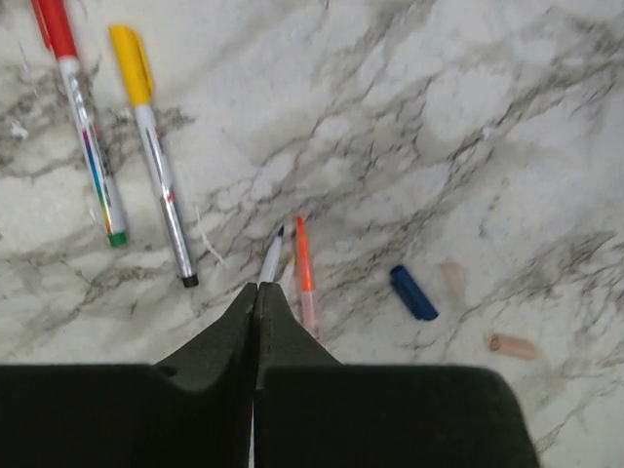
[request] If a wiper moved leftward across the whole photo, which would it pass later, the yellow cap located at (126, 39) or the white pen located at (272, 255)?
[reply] the yellow cap
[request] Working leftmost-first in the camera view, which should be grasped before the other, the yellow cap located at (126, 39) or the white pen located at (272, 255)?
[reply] the yellow cap
